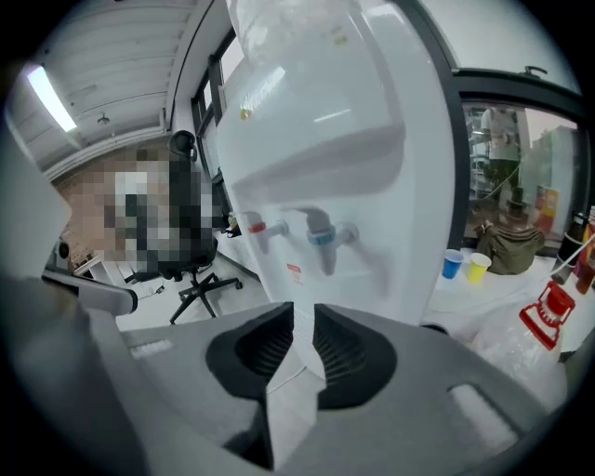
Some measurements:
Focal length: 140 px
Input: Is the spot at pixel (372, 140) nearer the camera than the spot at pixel (333, 244), or is it the reverse? Tell me briefly.
Output: The spot at pixel (372, 140) is nearer the lens.
Input: Which of the spot at pixel (272, 174) and the spot at pixel (283, 123) is the camera farther from? Tell me briefly.
Output: It's the spot at pixel (272, 174).
Input: Camera-to-spot at pixel (424, 199) range? Tell me briefly.
Output: 71 mm, roughly.
Input: Work out how far the spot at pixel (390, 305) is from the camera's viewpoint. Tell me briefly.
Output: Roughly 136 mm from the viewpoint.
Input: distance camera the spot at pixel (249, 167)
Tell me briefly.
Output: It's roughly 163 mm from the lens.
